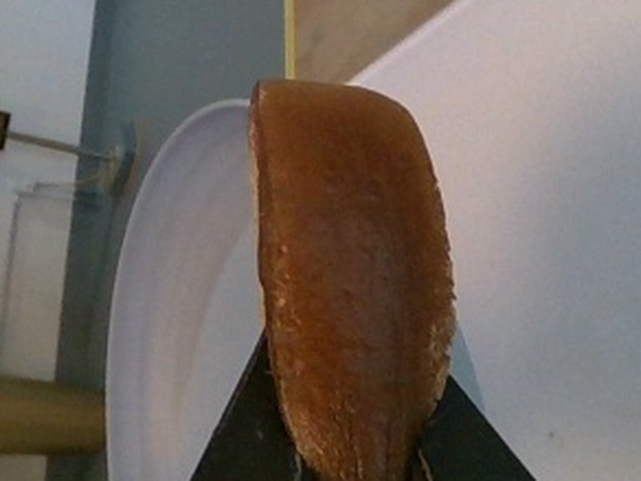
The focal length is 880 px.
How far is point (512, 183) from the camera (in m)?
0.621
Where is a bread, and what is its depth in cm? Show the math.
Location: (356, 255)
Endpoints: (273, 369), (446, 357)
Size in pixels = √((446 - 273)² + (369 - 357)²) = 173 px
Physical size ≈ 1.7 cm
Distance = focal length · physical size / size in pixels = 880 · 1.7 / 173 = 8.6 cm
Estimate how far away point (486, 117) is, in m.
0.664
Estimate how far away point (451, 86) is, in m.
0.709
